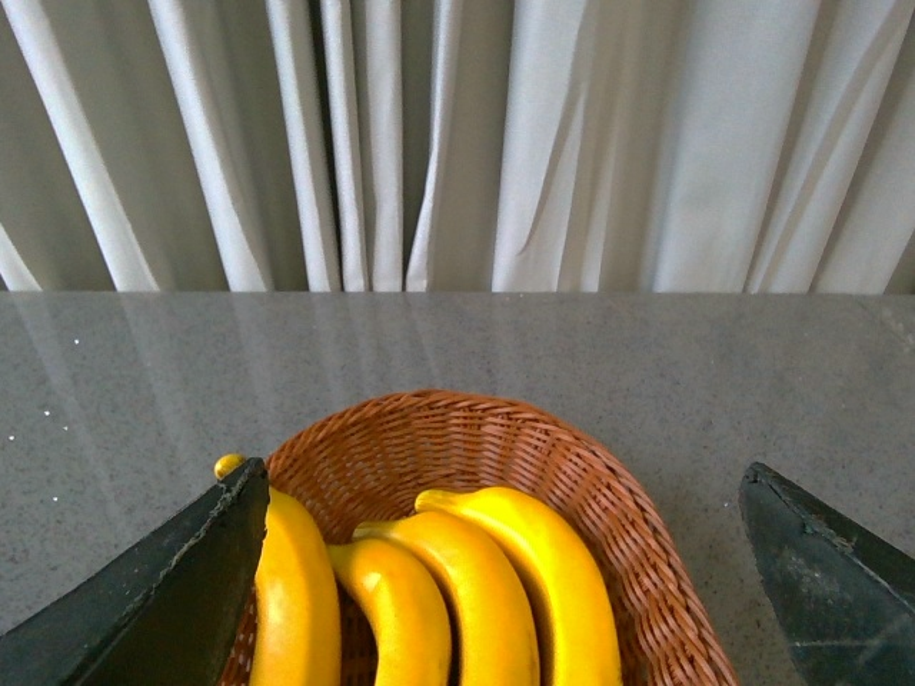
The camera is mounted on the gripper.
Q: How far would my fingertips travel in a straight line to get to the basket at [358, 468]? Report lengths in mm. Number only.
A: 295
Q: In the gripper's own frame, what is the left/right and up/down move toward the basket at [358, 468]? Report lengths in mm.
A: left by 75 and down by 189
